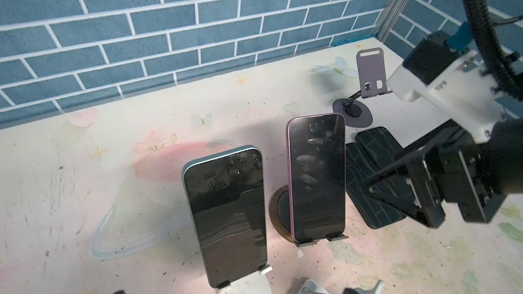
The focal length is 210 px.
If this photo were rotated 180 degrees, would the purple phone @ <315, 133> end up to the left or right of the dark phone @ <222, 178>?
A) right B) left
B
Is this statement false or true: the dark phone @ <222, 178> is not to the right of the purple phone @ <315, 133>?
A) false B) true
B
